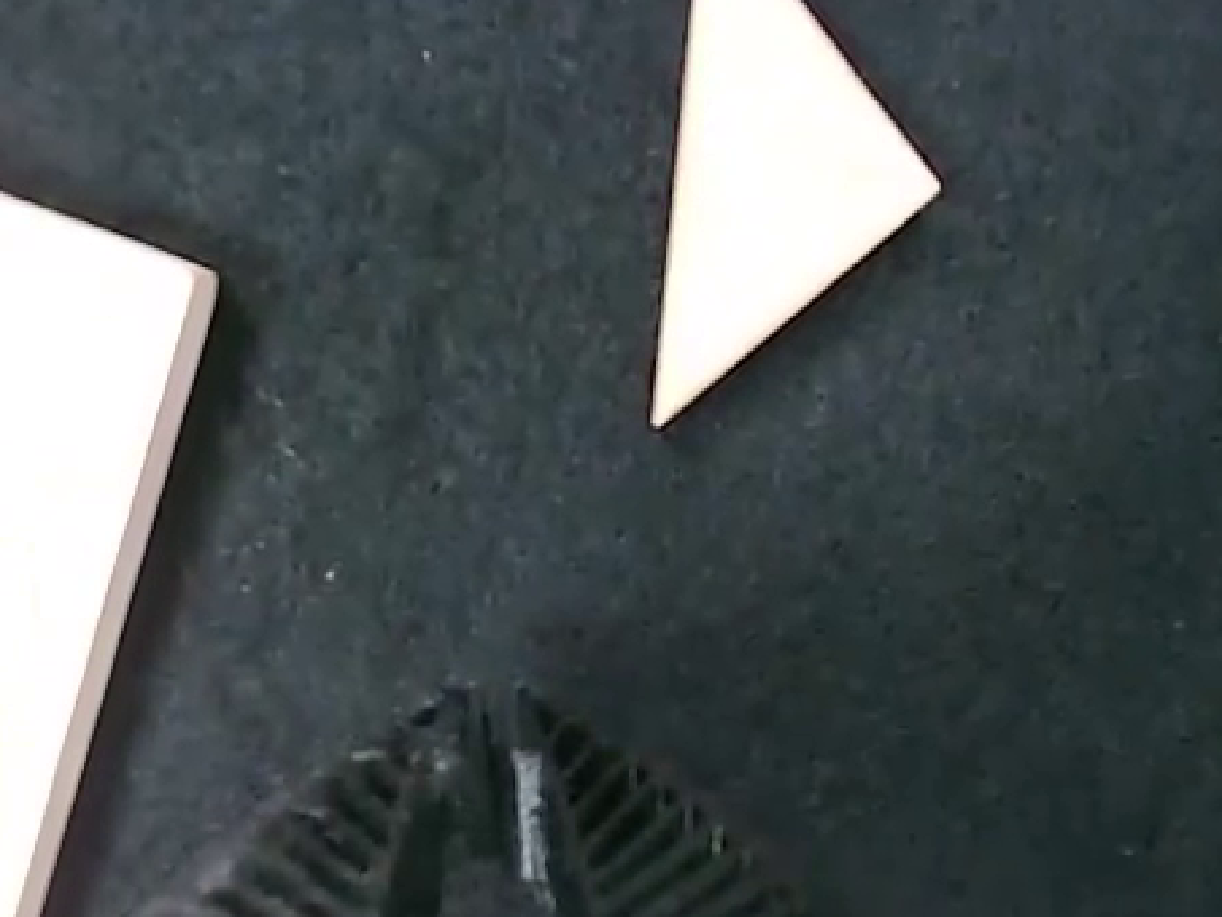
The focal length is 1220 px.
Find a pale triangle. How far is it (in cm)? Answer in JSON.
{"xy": [772, 171], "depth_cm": 11.5}
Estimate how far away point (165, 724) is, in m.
0.131
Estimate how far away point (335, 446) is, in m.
0.126
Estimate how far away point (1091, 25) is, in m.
0.120
